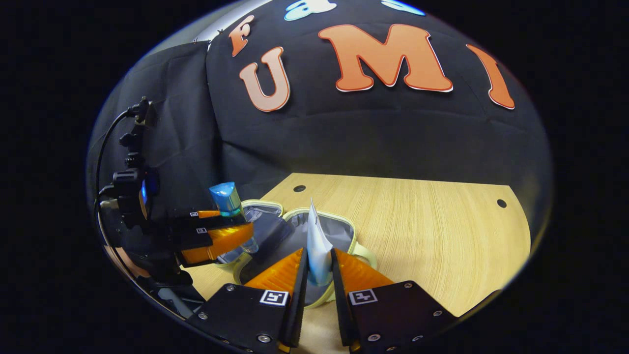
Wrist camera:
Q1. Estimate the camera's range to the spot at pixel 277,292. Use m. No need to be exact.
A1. About 0.07 m from the camera.

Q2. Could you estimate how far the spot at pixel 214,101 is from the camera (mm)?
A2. That's 626 mm.

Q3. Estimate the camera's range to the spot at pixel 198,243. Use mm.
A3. About 152 mm.

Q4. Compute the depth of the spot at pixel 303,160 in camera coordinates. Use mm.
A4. Estimated at 711 mm.

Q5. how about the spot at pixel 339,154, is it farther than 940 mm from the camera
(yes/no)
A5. no

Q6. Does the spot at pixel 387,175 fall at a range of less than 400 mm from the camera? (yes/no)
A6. no

